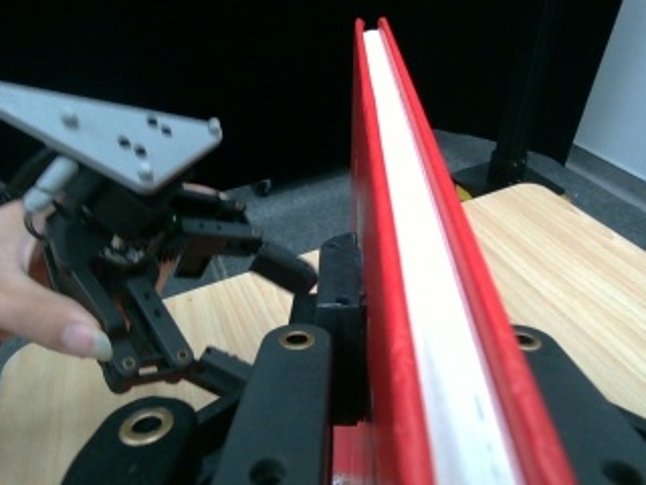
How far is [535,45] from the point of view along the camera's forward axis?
1.247 meters

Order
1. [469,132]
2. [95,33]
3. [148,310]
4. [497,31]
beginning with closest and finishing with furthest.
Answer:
[148,310], [95,33], [497,31], [469,132]

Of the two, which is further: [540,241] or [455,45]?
[455,45]

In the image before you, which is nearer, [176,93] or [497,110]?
[176,93]

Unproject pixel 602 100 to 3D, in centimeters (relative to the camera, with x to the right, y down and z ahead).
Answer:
(98.1, -49.8, 147.8)

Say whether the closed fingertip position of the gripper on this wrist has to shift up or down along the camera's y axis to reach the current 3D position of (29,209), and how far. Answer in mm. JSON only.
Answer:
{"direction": "up", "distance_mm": 20}

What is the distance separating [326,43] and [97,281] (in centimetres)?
127.8

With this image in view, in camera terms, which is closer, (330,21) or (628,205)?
(330,21)

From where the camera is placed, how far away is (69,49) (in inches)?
42.28

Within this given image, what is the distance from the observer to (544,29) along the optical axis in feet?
4.009

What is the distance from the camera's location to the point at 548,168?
5.470 ft

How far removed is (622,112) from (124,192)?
1.709m

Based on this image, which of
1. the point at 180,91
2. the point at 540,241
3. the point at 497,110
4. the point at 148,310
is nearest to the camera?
the point at 148,310

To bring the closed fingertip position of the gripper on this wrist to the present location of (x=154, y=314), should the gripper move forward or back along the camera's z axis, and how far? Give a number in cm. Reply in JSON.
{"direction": "forward", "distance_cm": 8.7}

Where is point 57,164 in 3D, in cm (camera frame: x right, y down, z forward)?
(-10.5, -3.1, 17.8)

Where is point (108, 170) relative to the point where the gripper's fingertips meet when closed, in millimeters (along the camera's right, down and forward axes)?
(-89, -32, 45)

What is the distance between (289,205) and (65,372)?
129.7cm

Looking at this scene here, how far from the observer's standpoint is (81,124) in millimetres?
158

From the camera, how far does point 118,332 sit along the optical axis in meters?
0.187

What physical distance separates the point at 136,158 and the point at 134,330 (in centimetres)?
7.7

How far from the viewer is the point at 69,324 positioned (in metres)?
0.183

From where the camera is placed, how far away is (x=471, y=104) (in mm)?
1573

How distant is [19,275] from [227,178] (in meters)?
1.321

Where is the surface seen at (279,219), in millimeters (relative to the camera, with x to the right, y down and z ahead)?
(-151, -82, 1577)

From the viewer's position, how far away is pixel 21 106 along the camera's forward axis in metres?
0.149

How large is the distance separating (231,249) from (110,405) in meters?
0.191

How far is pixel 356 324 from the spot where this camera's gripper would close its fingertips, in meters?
0.031
